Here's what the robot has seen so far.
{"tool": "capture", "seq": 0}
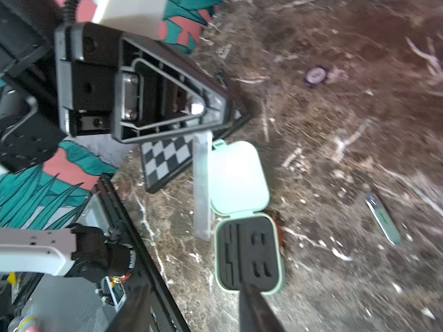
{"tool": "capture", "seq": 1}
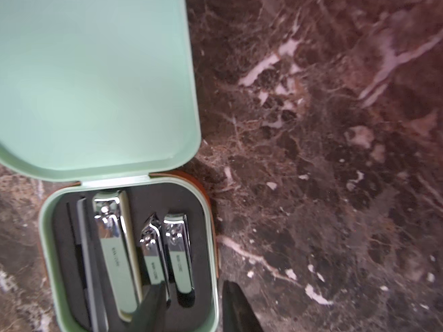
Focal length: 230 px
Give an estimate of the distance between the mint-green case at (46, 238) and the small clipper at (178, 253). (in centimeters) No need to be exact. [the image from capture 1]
~8 cm
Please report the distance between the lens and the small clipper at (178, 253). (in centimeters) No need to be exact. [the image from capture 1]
Close to 14 cm.
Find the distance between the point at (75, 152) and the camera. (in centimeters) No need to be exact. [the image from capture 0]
The point at (75, 152) sits about 61 cm away.
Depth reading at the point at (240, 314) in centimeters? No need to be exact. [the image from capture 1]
Close to 8 cm.
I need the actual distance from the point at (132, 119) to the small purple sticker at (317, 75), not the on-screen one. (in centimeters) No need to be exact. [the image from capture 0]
Approximately 37 cm.
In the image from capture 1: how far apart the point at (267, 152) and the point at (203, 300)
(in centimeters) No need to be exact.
Somewhere around 10 cm.
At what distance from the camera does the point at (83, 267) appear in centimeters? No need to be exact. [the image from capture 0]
It's roughly 39 cm from the lens.
